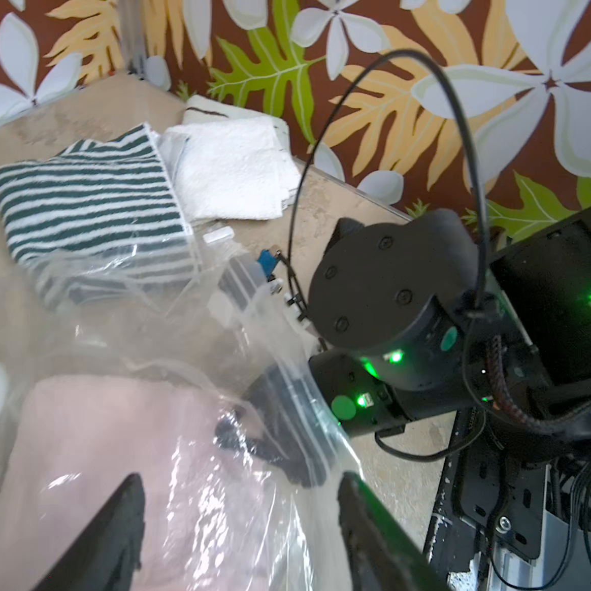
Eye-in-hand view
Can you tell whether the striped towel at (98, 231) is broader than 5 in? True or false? true
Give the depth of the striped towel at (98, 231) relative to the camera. 38.3 cm
